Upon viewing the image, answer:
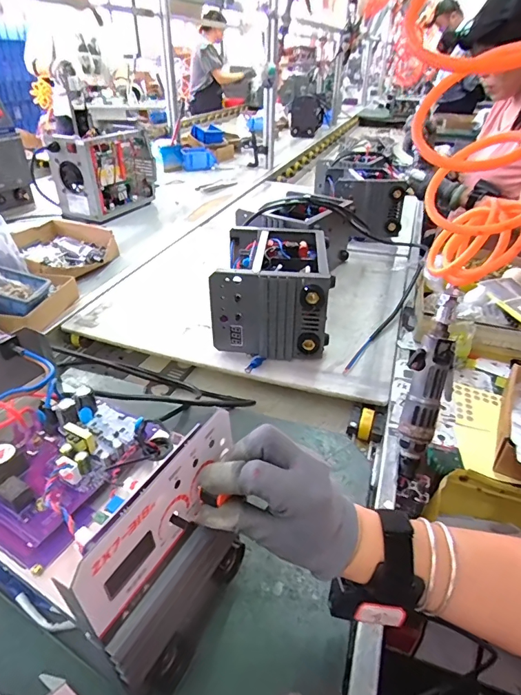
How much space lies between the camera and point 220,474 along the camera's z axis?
0.942 feet

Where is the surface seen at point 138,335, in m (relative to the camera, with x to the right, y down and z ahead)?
(-0.360, -0.036, 1.259)

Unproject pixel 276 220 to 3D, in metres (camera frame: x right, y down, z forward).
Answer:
(0.033, -0.261, 0.873)

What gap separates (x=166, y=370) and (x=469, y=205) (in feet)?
3.41

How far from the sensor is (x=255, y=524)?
295 millimetres

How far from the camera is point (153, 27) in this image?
2208 mm

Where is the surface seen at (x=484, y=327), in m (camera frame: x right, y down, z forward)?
(0.370, -0.032, 0.704)

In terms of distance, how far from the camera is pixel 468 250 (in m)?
0.40

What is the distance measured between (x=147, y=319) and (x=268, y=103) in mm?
1039

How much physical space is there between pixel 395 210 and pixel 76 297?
827 millimetres

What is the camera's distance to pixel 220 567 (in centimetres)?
37.7

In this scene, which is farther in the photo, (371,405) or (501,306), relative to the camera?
(501,306)

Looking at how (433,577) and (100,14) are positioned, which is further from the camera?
(100,14)

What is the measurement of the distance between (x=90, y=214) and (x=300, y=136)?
1819 millimetres

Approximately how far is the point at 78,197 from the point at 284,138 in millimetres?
1745

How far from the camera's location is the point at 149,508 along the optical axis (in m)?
0.26

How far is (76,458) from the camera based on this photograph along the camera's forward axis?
1.065 ft

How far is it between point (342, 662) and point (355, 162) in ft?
4.49

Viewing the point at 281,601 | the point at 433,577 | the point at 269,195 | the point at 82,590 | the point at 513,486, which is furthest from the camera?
the point at 269,195

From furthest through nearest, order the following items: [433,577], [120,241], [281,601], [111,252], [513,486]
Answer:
[120,241]
[111,252]
[513,486]
[281,601]
[433,577]

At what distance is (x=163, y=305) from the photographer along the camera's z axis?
4.422 ft

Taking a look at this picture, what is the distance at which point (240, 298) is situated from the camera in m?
0.68

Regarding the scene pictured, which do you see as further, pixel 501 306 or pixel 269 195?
pixel 269 195
